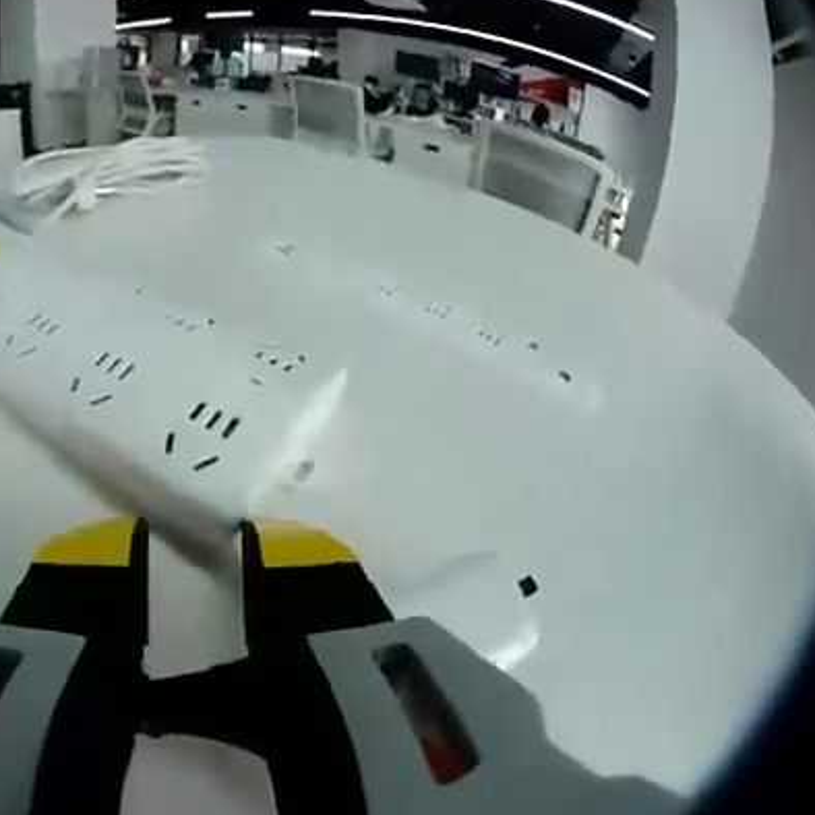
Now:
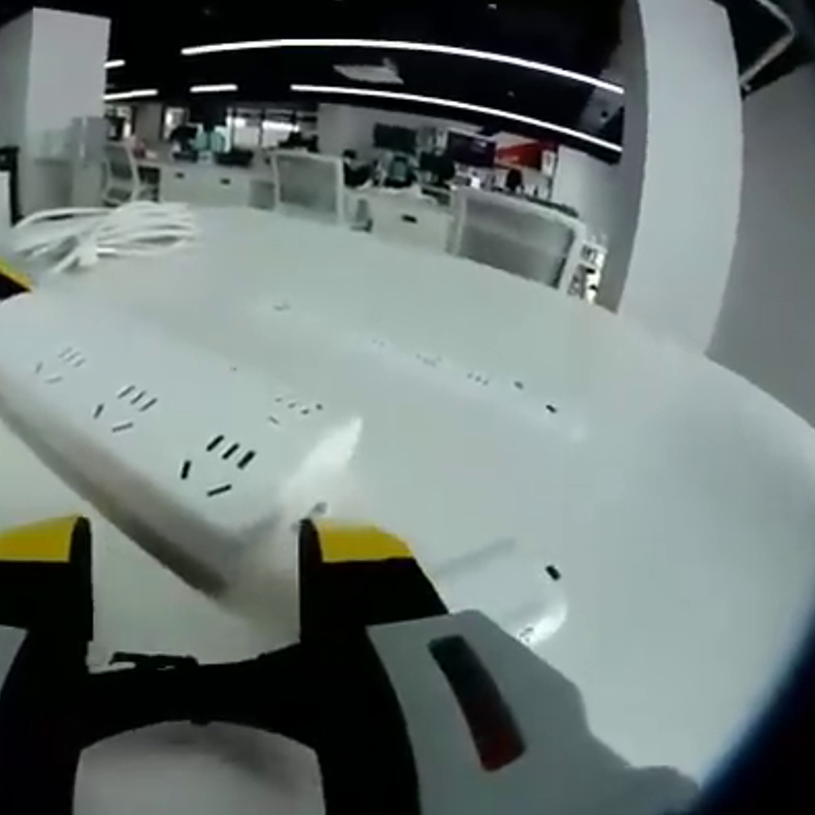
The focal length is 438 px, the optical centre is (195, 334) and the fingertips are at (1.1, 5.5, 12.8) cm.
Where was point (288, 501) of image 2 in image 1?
[276, 470]
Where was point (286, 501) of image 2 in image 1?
[274, 470]
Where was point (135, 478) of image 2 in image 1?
[119, 454]
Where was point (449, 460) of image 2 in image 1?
[448, 429]
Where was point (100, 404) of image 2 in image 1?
[76, 376]
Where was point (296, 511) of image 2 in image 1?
[284, 480]
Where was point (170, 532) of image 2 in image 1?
[160, 509]
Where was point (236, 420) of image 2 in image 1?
[218, 385]
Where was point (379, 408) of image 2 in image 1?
[378, 365]
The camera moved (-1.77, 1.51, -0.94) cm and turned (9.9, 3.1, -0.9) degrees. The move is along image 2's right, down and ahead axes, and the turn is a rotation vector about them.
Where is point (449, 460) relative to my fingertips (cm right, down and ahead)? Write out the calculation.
In image 1: (448, 429)
Lens distortion: too large to triangulate
Depth by eye ≈ 18.9 cm
Right of the camera ≈ 12.9 cm
Down from the camera ≈ 6.4 cm
From the fingertips = (right, down, depth) - fingertips = (12.9, 6.4, 18.9) - (1.1, 5.5, 12.8) = (11.8, 0.9, 6.1) cm
Between the fingers? no
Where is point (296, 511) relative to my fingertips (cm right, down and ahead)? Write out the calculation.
In image 1: (284, 480)
Lens distortion: too large to triangulate
Depth by eye ≈ 14.2 cm
Right of the camera ≈ 3.6 cm
Down from the camera ≈ 6.2 cm
From the fingertips = (right, down, depth) - fingertips = (3.6, 6.2, 14.2) - (1.1, 5.5, 12.8) = (2.5, 0.7, 1.4) cm
Between the fingers? maybe
